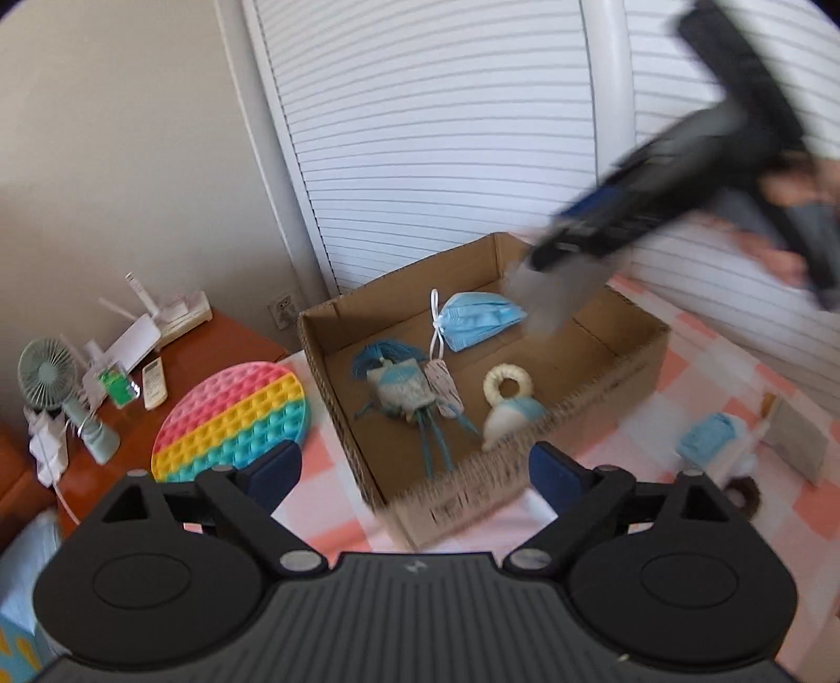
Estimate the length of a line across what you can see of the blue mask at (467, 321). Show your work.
Real span ≈ 8.1 cm
Endpoints: (433, 320), (513, 324)
Span in pixels = √((513 − 433)² + (324 − 320)²) = 80 px
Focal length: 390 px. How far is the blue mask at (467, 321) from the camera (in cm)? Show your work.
Depth = focal length × real span ÷ span in pixels = 390 × 8.1 ÷ 80 = 39.5 cm
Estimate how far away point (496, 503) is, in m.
0.260
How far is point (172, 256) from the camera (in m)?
0.742
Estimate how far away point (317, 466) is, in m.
0.332
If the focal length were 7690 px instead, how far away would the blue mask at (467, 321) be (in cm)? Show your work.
Depth = focal length × real span ÷ span in pixels = 7690 × 8.1 ÷ 80 = 778.6 cm
